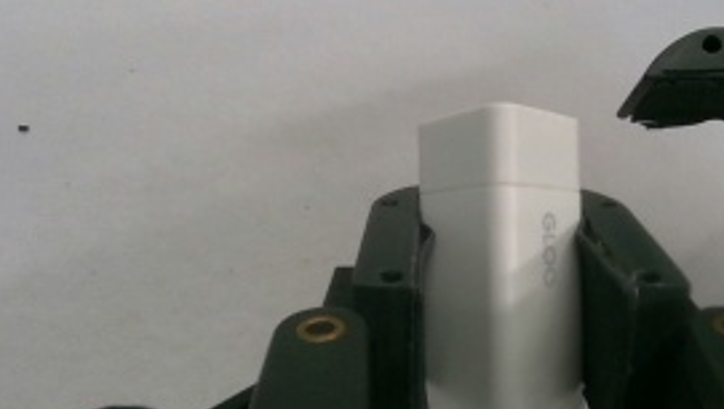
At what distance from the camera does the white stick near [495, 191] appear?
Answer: approximately 8.4 cm
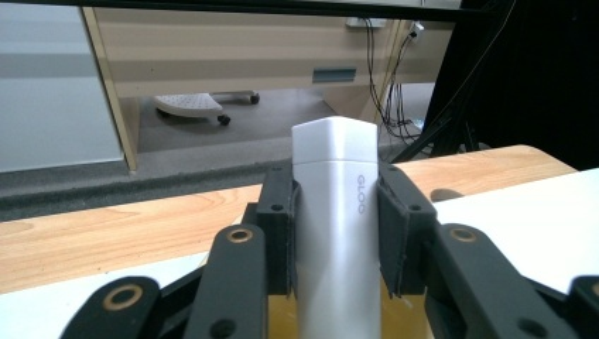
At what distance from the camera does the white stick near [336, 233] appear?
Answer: approximately 8.6 cm
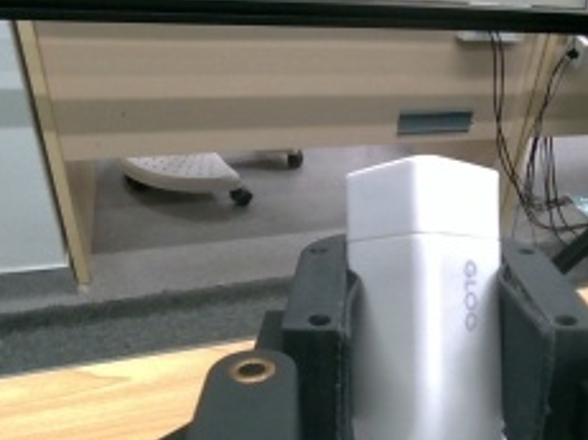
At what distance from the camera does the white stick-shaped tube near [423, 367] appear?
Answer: approximately 8.4 cm
